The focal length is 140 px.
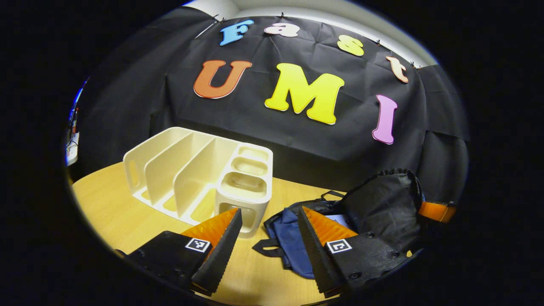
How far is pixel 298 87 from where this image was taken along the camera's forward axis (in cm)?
41.6

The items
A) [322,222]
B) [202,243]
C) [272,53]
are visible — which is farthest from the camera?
[272,53]

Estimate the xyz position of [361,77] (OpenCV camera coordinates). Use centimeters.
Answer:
(36.9, -35.9, 37.4)

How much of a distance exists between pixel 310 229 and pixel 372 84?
2.069 ft

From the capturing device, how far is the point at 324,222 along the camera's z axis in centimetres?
9.9

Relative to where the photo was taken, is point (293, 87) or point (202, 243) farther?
point (293, 87)

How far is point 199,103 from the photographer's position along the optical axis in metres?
0.438

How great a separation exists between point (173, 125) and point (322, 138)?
616 millimetres

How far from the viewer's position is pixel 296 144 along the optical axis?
0.456 meters

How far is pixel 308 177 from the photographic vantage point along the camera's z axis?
49.3cm

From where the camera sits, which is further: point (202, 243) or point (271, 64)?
point (271, 64)

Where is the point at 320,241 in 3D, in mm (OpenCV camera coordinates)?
(33, 68, 70)

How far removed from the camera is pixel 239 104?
438 millimetres

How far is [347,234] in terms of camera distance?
0.072m

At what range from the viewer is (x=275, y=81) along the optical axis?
41.9 cm

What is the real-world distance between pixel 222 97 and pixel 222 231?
1.610 feet

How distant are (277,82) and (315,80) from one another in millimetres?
138
